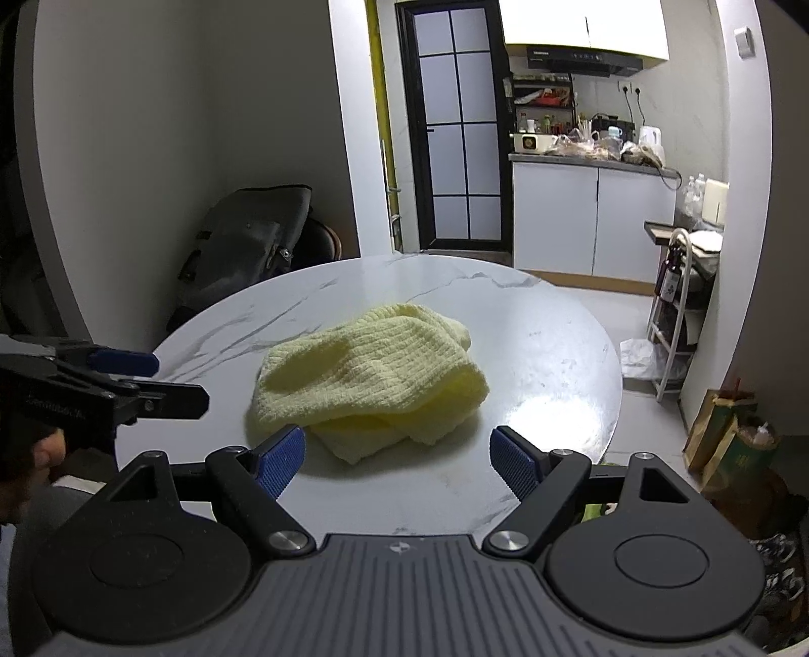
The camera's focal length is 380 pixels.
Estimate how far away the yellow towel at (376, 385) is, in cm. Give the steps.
Physical size ≈ 17.2 cm
Opposite edges: (261, 428), (467, 353)
Size in pixels = √((467 - 261)² + (428 - 353)²) = 219 px
Distance = focal length · physical size / size in pixels = 380 · 17.2 / 219 = 29.8 cm
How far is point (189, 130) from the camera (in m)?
0.870
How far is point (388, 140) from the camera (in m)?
2.375
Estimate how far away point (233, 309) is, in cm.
53.3
